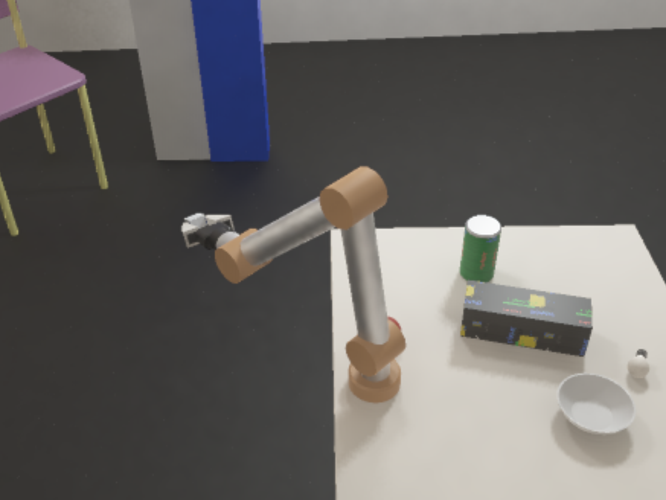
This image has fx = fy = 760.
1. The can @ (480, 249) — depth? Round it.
About 1.4 meters
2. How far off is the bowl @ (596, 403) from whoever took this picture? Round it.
About 1.3 meters
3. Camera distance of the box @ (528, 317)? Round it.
About 1.3 meters
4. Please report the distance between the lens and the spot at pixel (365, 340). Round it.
About 1.2 meters
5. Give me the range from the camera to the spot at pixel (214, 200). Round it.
About 2.8 meters
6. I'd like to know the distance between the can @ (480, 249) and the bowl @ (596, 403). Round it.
About 0.3 meters
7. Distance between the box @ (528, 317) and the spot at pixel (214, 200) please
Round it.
About 1.7 meters
